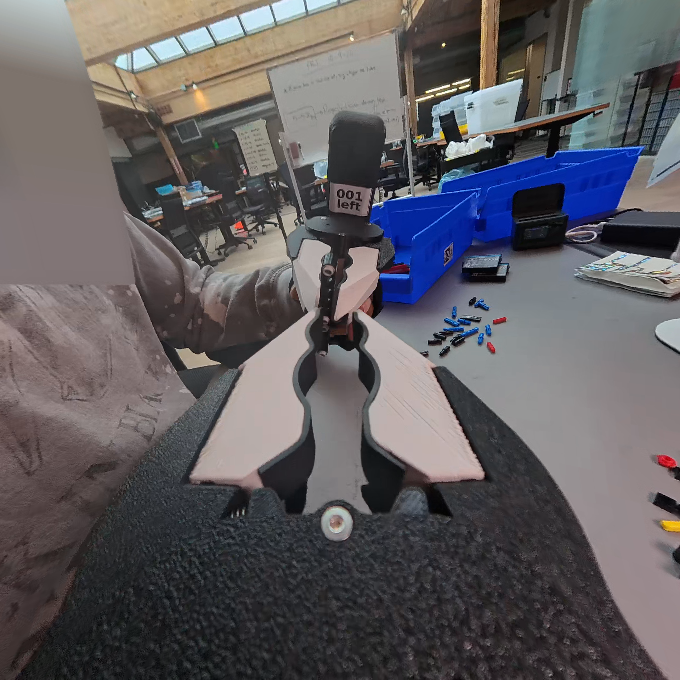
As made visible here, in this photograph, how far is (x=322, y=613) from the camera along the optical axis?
0.04m

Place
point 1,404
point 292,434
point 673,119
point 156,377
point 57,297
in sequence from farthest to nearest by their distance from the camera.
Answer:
point 673,119 > point 156,377 > point 57,297 > point 1,404 > point 292,434

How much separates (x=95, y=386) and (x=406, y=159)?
164.97 inches

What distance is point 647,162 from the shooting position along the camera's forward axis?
3444 millimetres

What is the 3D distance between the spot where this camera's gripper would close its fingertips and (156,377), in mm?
259

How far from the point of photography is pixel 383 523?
0.05 m

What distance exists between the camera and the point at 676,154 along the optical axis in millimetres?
233

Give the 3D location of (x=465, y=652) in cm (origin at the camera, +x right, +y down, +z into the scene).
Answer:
(1.7, 4.2, 3.8)

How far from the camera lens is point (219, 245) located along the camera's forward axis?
484.6cm

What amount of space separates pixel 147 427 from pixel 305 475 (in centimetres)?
23.6

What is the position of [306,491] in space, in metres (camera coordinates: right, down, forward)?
(-0.026, 0.119, 0.224)

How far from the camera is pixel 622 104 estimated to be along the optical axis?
387.0 centimetres

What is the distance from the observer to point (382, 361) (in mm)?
99

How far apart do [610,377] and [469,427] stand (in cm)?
26.3

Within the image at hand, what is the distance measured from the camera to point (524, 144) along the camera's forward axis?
496.3cm

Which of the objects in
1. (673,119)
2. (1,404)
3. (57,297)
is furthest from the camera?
(673,119)

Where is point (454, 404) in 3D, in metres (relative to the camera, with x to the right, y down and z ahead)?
(0.033, 0.019, 0.082)

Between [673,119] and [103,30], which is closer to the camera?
[673,119]

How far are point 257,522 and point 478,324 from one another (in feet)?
1.18

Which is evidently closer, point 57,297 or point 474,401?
point 474,401

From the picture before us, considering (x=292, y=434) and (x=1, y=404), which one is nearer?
(x=292, y=434)

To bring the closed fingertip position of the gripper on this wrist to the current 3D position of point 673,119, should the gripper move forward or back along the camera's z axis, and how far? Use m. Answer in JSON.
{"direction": "forward", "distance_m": 3.265}

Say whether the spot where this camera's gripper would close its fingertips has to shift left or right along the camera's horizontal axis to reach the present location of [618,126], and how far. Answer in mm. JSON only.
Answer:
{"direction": "right", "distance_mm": 3906}

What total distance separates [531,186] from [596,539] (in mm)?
567

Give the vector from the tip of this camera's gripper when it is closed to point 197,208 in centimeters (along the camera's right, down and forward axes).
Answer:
(-204.7, -188.5, 395.5)

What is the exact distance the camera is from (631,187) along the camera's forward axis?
274.6 centimetres

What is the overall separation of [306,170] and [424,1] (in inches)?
194.50
